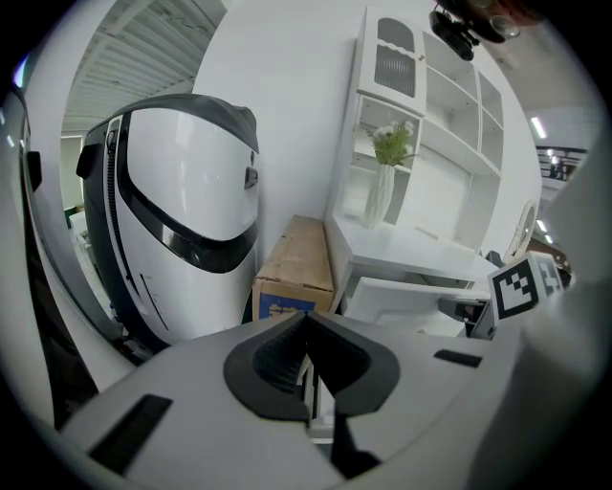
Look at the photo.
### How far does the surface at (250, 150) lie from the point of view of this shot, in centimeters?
40.8

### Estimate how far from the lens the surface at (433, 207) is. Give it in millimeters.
745

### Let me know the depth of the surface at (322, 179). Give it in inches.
29.0

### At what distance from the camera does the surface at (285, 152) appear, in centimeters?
69.3

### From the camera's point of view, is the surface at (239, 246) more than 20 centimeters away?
yes

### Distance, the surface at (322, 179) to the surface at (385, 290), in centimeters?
68.4

